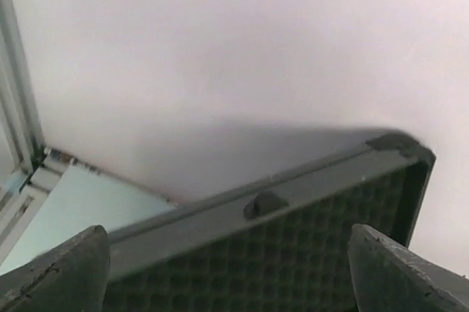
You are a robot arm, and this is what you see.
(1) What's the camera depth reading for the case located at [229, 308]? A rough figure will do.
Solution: approximately 15 inches
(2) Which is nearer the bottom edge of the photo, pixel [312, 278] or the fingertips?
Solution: pixel [312, 278]
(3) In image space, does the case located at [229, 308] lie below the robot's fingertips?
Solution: yes
